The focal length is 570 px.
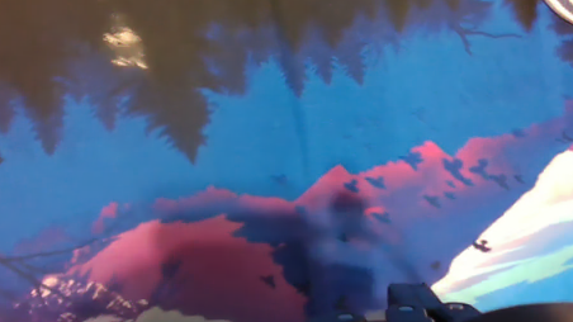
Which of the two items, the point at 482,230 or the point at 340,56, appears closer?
the point at 340,56

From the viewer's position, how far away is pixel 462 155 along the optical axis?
448 mm

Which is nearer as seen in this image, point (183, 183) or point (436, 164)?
point (183, 183)

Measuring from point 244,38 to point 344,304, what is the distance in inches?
8.34

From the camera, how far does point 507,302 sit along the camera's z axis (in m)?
0.47

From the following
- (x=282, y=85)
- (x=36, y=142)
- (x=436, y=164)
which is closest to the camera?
(x=36, y=142)

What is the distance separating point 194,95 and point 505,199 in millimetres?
260

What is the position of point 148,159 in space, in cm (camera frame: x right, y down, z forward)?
(-9.4, -0.1, 39.8)

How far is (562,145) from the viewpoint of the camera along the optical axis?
0.47m

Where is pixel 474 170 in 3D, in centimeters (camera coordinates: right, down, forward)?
(15.0, 0.8, 45.1)

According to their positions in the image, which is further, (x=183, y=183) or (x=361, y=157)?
(x=361, y=157)

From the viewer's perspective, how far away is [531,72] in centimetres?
45.4

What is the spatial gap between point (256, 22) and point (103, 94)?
115mm

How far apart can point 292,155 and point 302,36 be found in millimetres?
86

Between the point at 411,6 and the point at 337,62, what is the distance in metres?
0.07

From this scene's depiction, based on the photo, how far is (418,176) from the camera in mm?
441

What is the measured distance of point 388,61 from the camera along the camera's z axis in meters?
0.43

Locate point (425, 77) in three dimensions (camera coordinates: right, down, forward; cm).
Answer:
(10.7, -6.4, 43.6)

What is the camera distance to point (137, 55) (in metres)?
0.39

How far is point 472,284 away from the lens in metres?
0.46

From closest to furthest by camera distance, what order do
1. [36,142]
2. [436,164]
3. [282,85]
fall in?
[36,142] → [282,85] → [436,164]

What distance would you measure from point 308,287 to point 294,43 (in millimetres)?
180

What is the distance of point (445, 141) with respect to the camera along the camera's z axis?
44.4cm
